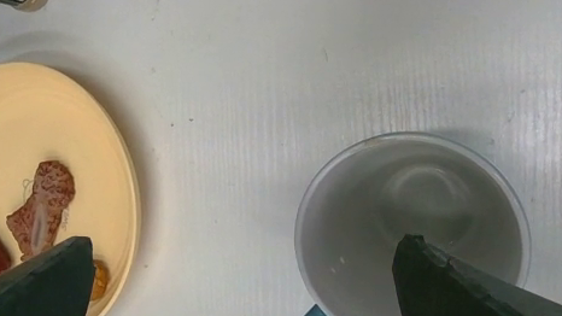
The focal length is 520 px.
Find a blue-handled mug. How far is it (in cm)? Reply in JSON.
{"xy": [408, 183], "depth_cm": 27.8}
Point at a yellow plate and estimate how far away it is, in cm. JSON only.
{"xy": [22, 118], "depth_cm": 38.4}
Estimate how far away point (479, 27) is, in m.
0.265
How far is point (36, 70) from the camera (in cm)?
35.4
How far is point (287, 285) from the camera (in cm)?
32.0
